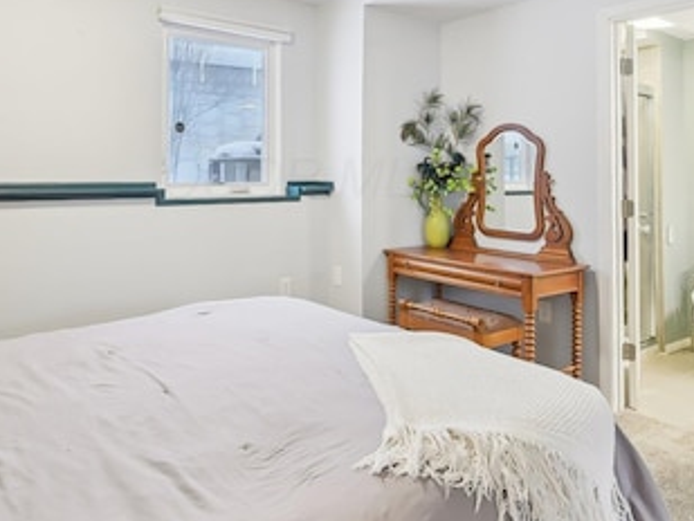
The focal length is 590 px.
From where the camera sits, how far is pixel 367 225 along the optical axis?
3515 millimetres

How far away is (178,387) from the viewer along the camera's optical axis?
158 centimetres

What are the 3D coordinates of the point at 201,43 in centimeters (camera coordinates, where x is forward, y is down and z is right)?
(316, -122, -83)

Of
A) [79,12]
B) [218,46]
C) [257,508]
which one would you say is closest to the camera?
[257,508]

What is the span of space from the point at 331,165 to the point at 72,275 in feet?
5.31

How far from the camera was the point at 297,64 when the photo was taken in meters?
3.53

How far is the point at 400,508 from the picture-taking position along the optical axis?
1.13m

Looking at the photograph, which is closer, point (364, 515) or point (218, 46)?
point (364, 515)

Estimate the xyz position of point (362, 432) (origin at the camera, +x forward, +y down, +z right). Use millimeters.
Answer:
(1359, 362, 26)

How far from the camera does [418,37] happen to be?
3.61 meters

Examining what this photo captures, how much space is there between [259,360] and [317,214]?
78.4 inches

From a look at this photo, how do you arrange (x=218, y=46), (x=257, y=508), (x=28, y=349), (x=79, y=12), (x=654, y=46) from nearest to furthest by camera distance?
(x=257, y=508) < (x=28, y=349) < (x=79, y=12) < (x=218, y=46) < (x=654, y=46)

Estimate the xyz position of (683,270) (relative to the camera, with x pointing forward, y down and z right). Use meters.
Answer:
(4.48, 0.04, 2.38)

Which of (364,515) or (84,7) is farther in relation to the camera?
(84,7)

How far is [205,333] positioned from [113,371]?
39 cm

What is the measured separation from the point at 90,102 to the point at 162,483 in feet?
7.23

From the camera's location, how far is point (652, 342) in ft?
14.5

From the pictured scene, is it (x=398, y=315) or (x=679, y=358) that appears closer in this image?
(x=398, y=315)

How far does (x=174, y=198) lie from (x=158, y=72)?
67cm

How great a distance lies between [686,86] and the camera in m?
4.29

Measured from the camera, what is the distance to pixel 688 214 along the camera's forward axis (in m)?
4.46

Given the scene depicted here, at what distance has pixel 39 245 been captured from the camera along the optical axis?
105 inches

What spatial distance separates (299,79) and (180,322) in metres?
1.96
